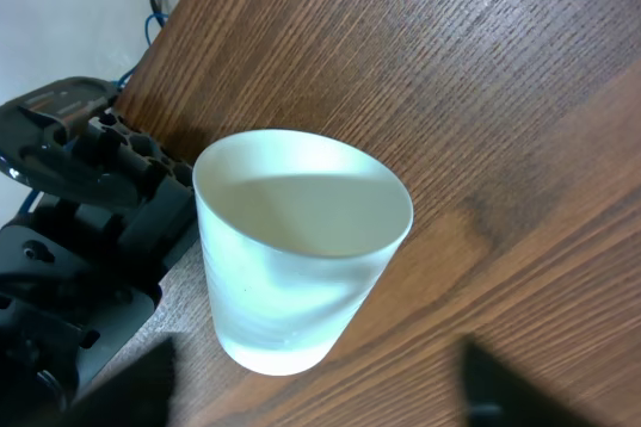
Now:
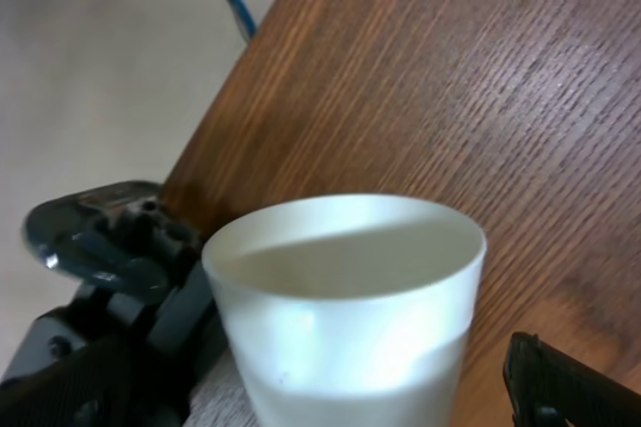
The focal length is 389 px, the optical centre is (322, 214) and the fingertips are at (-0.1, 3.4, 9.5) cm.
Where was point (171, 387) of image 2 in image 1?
[144, 278]
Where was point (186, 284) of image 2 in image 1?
[155, 196]
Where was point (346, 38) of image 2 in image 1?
out of view
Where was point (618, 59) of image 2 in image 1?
[542, 24]
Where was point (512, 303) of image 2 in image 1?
[425, 214]
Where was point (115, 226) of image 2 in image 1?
[71, 135]
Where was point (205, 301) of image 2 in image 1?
[175, 210]
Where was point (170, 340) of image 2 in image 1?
[140, 243]
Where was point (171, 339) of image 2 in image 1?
[141, 242]
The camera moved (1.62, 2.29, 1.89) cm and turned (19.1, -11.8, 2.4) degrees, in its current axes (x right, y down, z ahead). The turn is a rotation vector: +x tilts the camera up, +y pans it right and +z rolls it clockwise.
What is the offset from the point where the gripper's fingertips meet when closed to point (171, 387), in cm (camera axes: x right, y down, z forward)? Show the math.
In image 1: (144, 278)
Lens distortion: small
Without the rotation = (144, 278) rotated by (-19.1, 11.8, -2.4) degrees = (225, 421)
Disparity in x = 225 - 171 = 54 px
Pixels from centre = 225 - 322 = -97 px
Depth = (focal length * move right - pixels from centre * move ahead) / disparity = (389 * 1.62 - (-97) * 1.89) / 54 = (630.18 - (-183.33)) / 54 = 813.51 / 54 = 15.1 cm
Right of the camera = (x - centre x) * depth / focal length = (171 - 322) * 15.1 / 389 = -5.9 cm
Down from the camera = (y - centre y) * depth / focal length = (387 - 214) * 15.1 / 389 = 6.7 cm
From the fingertips = (right, down, depth) - fingertips = (-5.9, 6.7, 15.1) - (-0.1, 3.4, 9.5) = (-5.8, 3.3, 5.6) cm
If I closed now, would that point be between the fingertips? no
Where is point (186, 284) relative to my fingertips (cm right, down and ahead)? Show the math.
In image 1: (155, 196)
Lens distortion: small
Without the rotation = (155, 196) rotated by (-19.1, 11.8, -2.4) degrees = (241, 332)
Disparity in x = 241 - 186 = 55 px
Pixels from centre = 241 - 322 = -81 px
Depth = (focal length * move right - pixels from centre * move ahead) / disparity = (389 * 1.62 - (-81) * 1.89) / 55 = (630.18 - (-153.09)) / 55 = 783.27 / 55 = 14.2 cm
Right of the camera = (x - centre x) * depth / focal length = (186 - 322) * 14.2 / 389 = -5.0 cm
Down from the camera = (y - centre y) * depth / focal length = (284 - 214) * 14.2 / 389 = 2.6 cm
From the fingertips = (right, down, depth) - fingertips = (-5.0, 2.6, 14.2) - (-0.1, 3.4, 9.5) = (-4.9, -0.8, 4.7) cm
If I closed now, would that point be between the fingertips? no
